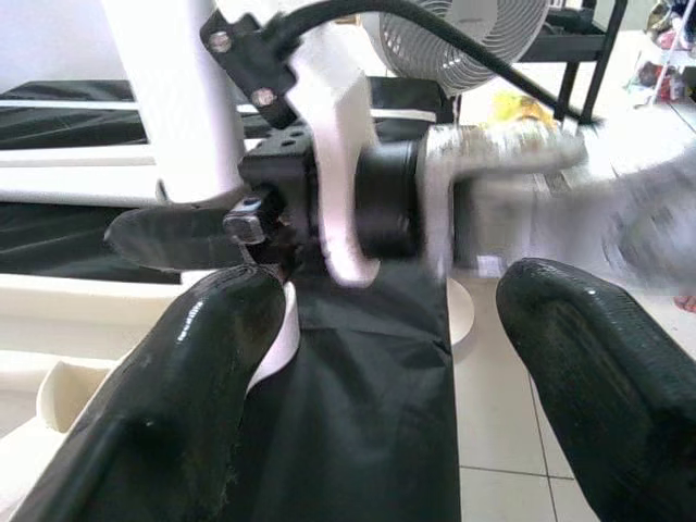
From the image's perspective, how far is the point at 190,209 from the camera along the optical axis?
0.557 ft

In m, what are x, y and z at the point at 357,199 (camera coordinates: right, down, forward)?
(0.002, -0.019, 0.141)

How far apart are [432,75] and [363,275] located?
21.12 inches

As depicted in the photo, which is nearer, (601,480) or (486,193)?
(601,480)

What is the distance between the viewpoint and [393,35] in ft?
1.975

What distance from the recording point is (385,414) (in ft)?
0.694

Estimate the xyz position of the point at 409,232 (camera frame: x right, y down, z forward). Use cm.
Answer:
(1.9, -0.9, 14.0)

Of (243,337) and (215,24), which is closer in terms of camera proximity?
(243,337)

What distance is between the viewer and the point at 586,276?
0.261 ft

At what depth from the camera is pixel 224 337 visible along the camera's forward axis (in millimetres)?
70

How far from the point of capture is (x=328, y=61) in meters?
0.129

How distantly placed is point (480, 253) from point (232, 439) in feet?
0.326

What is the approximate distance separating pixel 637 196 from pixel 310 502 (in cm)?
16.4

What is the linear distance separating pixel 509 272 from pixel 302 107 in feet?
0.251

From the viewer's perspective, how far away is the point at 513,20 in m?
0.610

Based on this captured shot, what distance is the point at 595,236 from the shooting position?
0.130 metres

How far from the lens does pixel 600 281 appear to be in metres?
0.077

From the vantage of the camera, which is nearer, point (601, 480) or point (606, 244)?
point (601, 480)

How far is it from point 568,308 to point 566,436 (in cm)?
2.2

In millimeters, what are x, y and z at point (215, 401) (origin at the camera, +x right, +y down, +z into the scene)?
(-20, 21, 66)
